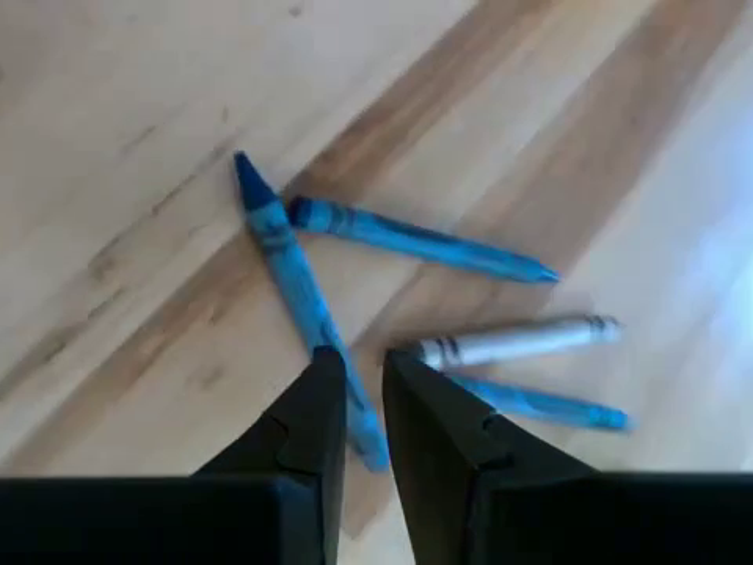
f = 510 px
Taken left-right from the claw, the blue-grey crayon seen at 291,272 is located 1.9 centimeters to the left.
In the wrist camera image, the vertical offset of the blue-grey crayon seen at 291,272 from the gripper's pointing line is 1.2 centimeters up.
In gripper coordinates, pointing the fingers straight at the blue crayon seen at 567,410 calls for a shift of 7.2 centimeters to the right and 4.6 centimeters down.
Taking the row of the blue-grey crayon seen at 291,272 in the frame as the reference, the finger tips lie below it.
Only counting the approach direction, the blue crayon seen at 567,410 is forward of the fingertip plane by 5.0 centimeters.
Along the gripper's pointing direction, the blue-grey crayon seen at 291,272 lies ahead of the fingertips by 2.9 centimeters.
